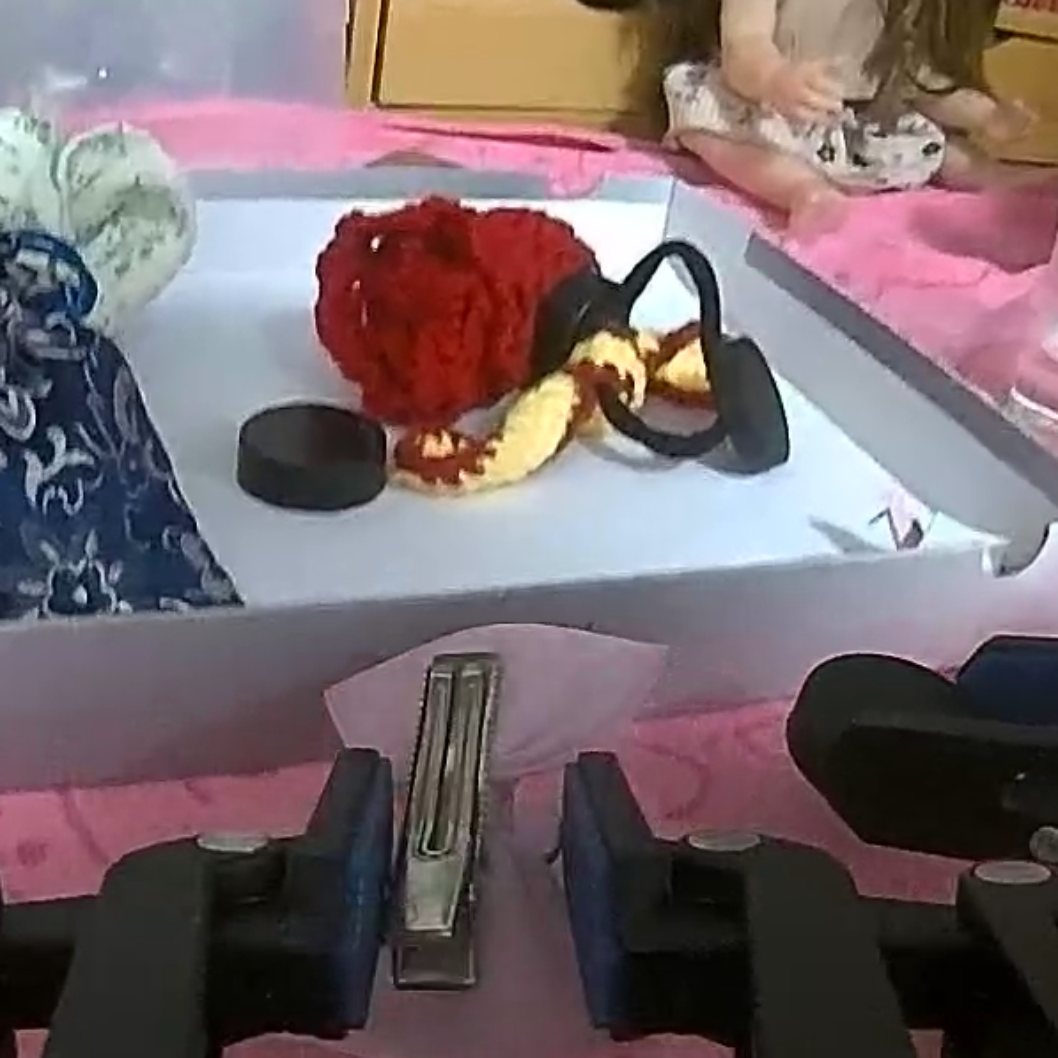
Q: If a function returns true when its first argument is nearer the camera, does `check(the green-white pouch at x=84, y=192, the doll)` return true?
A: yes
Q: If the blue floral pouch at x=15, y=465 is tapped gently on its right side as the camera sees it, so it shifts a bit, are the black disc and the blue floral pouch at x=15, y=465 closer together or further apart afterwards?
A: further apart
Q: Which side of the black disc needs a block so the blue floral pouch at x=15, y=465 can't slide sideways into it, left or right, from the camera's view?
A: left
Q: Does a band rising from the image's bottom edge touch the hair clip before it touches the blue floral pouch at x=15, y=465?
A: yes
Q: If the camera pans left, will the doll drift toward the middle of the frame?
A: no
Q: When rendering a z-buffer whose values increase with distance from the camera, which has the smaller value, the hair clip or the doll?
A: the hair clip
